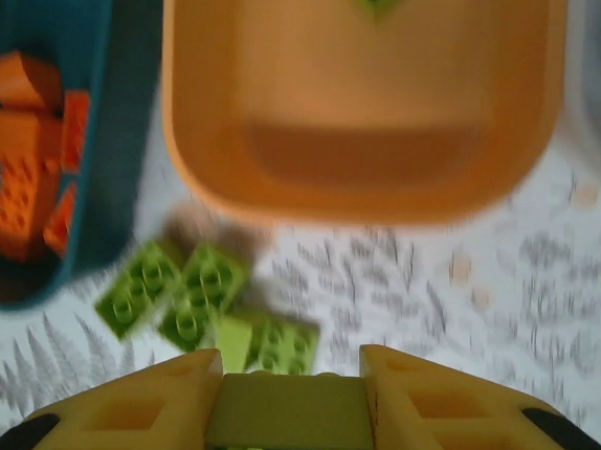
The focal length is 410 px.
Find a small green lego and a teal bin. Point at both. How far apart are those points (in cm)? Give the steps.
Small green lego: pixel (150, 277), depth ≈ 25.1 cm
Teal bin: pixel (85, 16), depth ≈ 28.0 cm
Difference in the image plane ≈ 18.4 cm
Depth difference = 28.0 − 25.1 = 2.9 cm
Distance = √(difference in the image plane² + depth difference²) = √(18.4² + 2.9²) = 18.6 cm
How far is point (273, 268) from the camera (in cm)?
24.8
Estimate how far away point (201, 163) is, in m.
0.205
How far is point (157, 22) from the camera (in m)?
0.255
